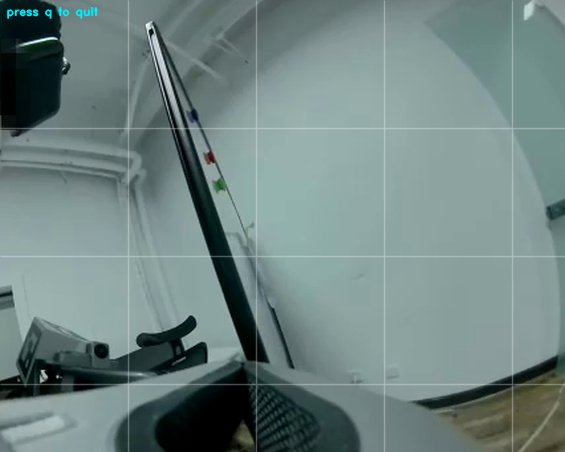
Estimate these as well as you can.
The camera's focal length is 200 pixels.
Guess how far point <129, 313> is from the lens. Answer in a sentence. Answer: Point <129, 313> sits 1.31 metres from the camera.
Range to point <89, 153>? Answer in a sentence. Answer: The camera's distance to point <89, 153> comes out to 1.42 metres.
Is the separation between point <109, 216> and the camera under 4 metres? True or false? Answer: True
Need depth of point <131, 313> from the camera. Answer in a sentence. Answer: From where the picture was taken, point <131, 313> is about 1.33 metres away.
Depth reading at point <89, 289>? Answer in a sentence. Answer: Point <89, 289> is at a depth of 1.13 metres.
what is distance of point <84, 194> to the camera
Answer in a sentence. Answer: The camera's distance to point <84, 194> comes out to 1.40 metres.
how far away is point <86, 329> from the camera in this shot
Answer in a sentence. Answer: The distance from the camera to point <86, 329> is 0.97 metres.
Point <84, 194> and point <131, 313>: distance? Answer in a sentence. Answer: The Euclidean distance from point <84, 194> to point <131, 313> measures 1.28 metres.
